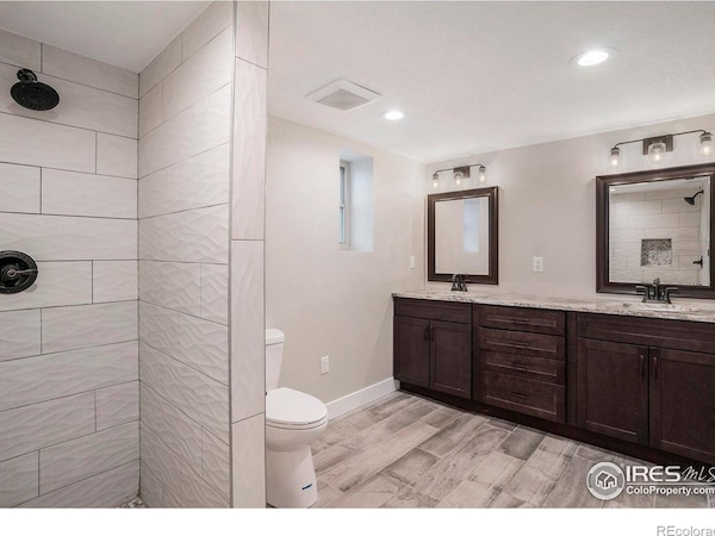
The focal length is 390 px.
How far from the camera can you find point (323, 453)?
2.44 meters

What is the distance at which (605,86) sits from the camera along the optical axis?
7.29 feet

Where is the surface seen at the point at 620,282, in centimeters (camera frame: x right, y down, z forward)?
(190, 11, 286)

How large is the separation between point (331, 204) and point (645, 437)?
249 cm

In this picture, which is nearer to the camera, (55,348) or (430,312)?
(55,348)

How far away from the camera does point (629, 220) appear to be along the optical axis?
2.84m

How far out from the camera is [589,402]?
2539 mm

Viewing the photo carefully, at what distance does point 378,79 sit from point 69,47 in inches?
57.9

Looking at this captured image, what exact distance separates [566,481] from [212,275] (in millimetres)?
2146

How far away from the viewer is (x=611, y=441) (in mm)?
2494

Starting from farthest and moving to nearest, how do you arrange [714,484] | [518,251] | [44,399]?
[518,251]
[714,484]
[44,399]

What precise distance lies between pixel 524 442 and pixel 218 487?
2.04 m

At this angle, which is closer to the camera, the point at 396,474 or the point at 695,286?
the point at 396,474

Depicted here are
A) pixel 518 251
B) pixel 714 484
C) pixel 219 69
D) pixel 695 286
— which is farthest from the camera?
pixel 518 251

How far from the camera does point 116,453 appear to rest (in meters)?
1.92

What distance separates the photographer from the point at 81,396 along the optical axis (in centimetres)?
182

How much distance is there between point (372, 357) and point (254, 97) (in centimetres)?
242

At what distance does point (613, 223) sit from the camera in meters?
2.89

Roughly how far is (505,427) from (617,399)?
75 cm

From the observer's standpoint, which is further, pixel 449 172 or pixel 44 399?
pixel 449 172

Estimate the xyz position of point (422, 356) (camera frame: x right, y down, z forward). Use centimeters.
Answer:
(55, 76, 335)

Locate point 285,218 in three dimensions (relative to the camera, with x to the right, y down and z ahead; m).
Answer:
(-0.49, -0.34, 2.64)

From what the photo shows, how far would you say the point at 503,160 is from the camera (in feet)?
11.2
